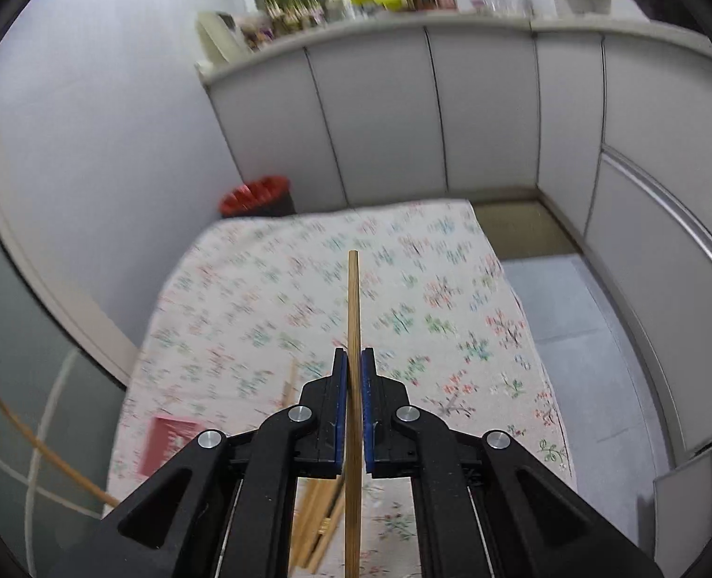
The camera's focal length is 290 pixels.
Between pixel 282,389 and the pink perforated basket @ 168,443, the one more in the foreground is the pink perforated basket @ 168,443.
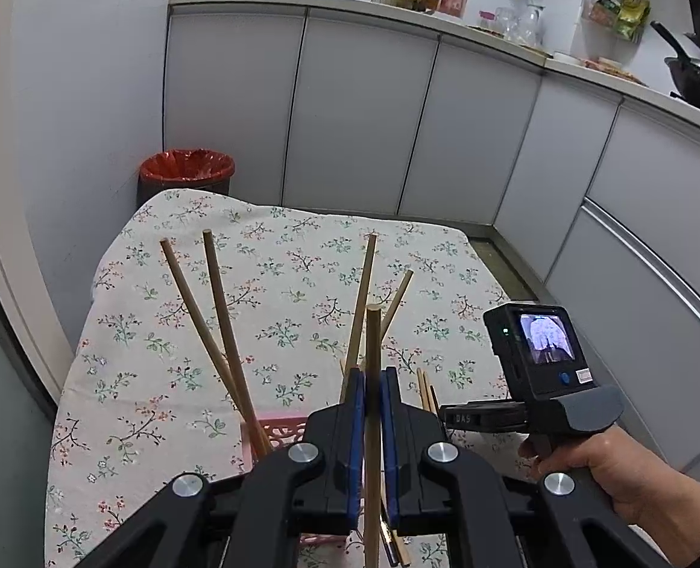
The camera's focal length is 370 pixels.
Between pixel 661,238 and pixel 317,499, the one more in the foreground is pixel 317,499.
